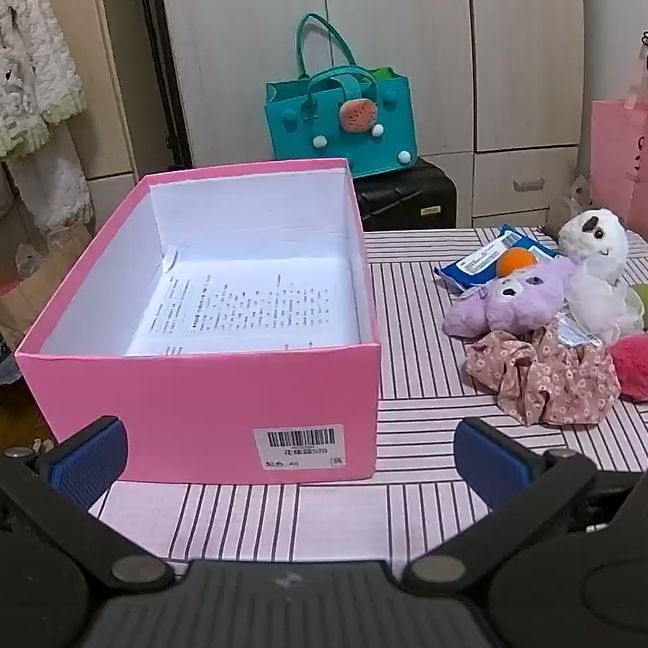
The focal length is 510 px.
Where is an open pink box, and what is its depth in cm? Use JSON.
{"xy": [206, 406], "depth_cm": 25.9}
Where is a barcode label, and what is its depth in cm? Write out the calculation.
Position in the image: (299, 447)
Edges: (257, 452), (345, 446)
Apparent span = sqrt((345 - 257)^2 + (452 - 446)^2) = 88 px
Physical span ≈ 4.9 cm
Depth = focal length * physical span / apparent span = 510 * 4.9 / 88 = 28.4 cm
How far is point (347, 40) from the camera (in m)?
1.007
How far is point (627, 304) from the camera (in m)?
0.345
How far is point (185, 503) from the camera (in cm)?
29.3
